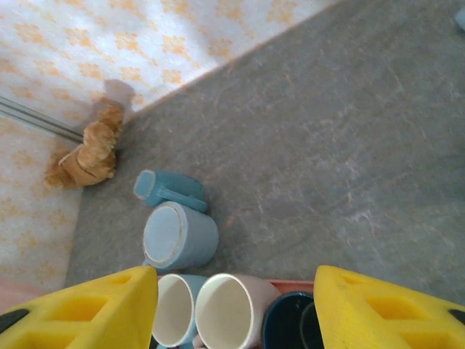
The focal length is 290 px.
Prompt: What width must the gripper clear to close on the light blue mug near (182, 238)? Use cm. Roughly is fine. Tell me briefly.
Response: About 12 cm, judging by the image.

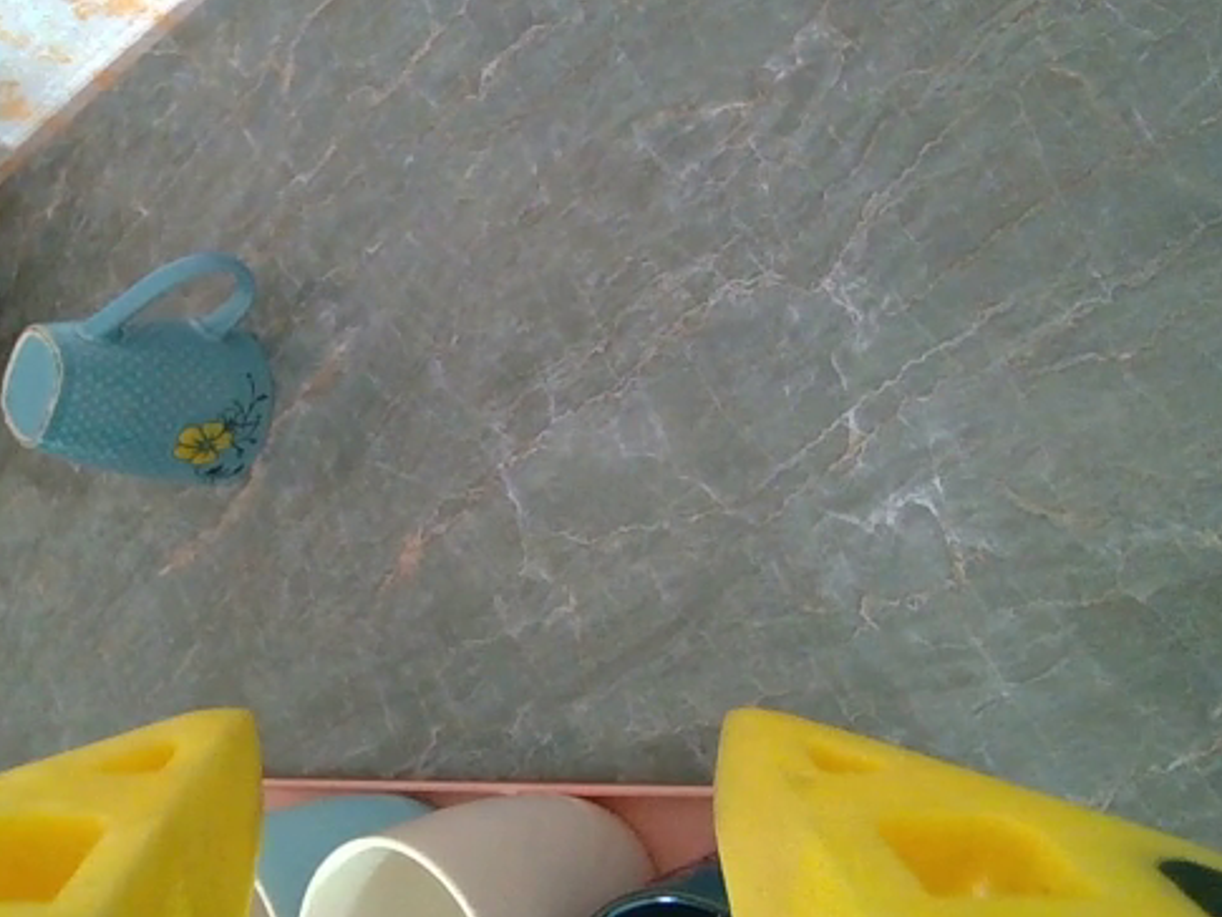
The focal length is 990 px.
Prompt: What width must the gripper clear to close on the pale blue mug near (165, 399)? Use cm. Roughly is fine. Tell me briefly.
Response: About 12 cm, judging by the image.

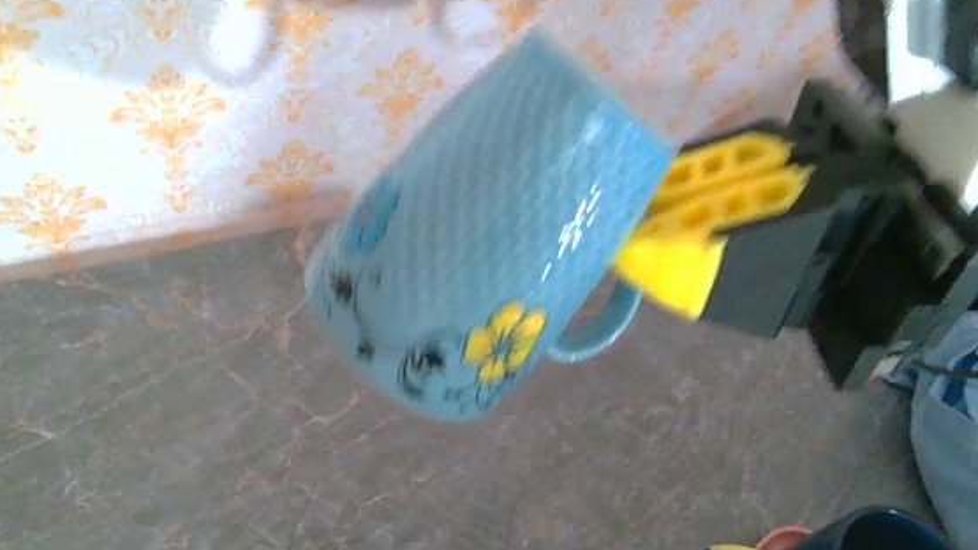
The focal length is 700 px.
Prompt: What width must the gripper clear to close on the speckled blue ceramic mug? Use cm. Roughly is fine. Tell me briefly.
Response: About 11 cm, judging by the image.

